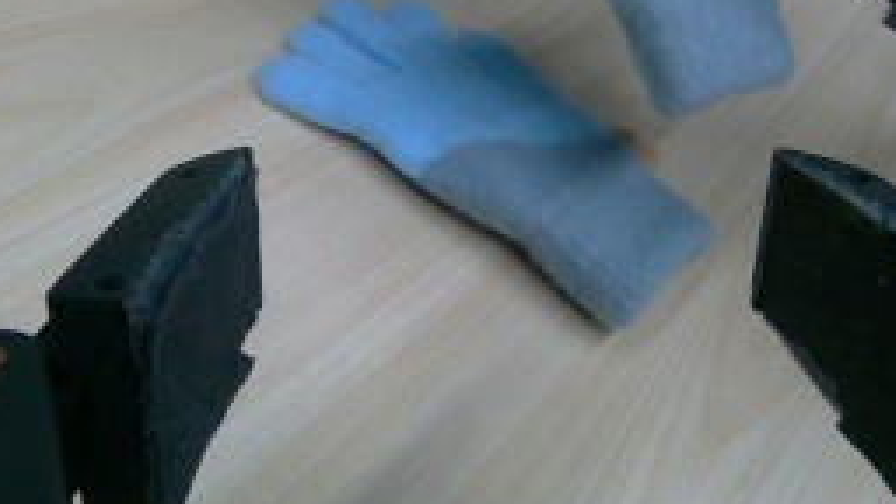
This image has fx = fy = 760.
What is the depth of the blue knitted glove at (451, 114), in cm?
22.1
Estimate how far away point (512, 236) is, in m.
0.192
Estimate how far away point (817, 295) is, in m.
0.089
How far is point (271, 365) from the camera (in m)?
0.158
